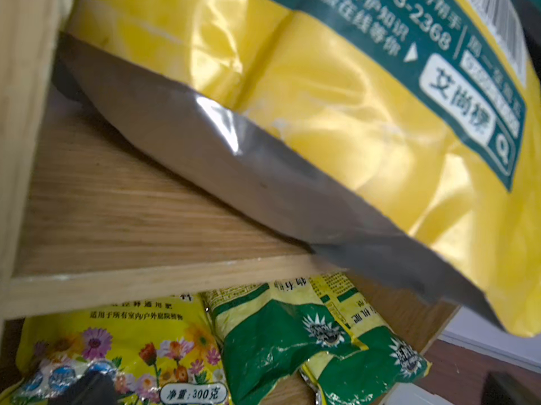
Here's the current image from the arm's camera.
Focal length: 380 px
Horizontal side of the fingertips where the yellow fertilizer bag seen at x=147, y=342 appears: left
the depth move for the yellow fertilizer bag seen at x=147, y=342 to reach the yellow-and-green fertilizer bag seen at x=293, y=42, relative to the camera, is closer
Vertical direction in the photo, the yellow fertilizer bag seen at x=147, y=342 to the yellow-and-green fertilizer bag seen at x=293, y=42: up.
